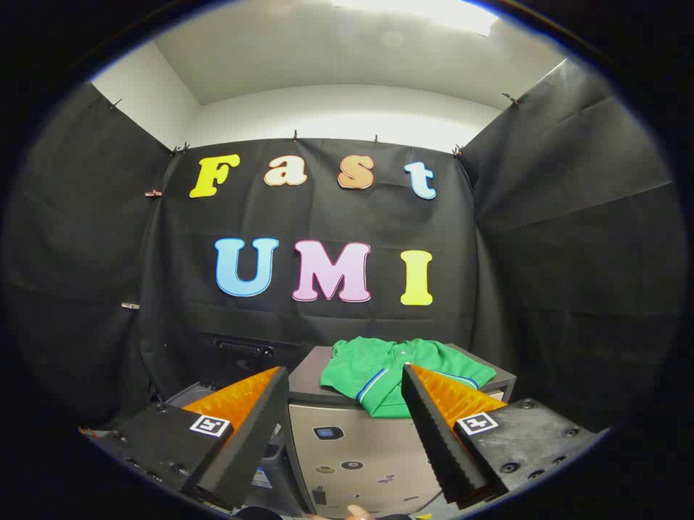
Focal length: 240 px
Between the spot at pixel [416, 330] and the dark handle-like bar at pixel [245, 349], which is further from where the shot was taken? Format: JSON
Answer: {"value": "spot at pixel [416, 330]"}
Could you work out the distance between the spot at pixel [174, 257] and the spot at pixel [465, 302], in m? Format: JSON
Answer: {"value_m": 1.517}
